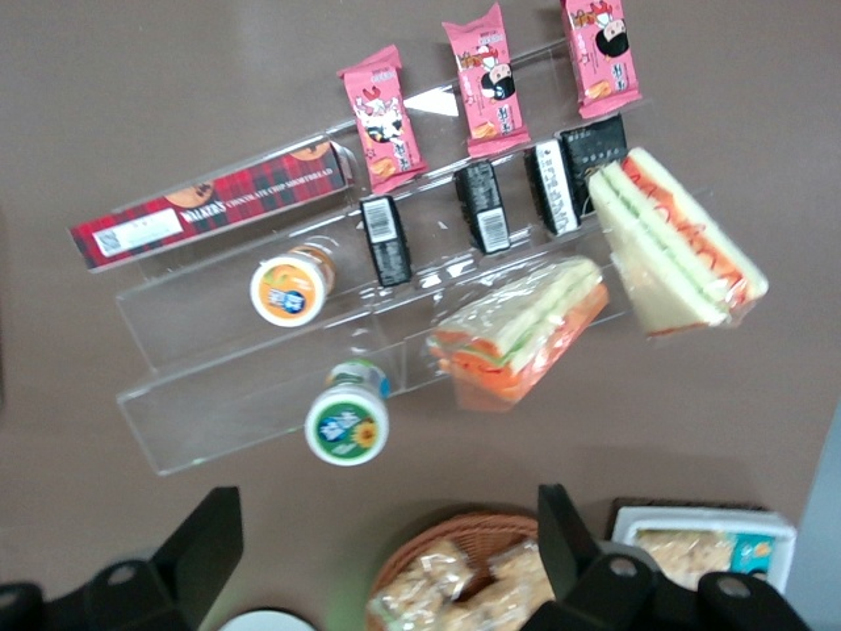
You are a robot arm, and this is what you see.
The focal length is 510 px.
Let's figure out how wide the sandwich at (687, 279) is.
3.0 inches
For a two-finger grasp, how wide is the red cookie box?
1.8 inches
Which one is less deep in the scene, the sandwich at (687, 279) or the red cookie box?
the sandwich
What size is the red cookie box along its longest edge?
9.5 inches
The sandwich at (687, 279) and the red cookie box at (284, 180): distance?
12.5 inches
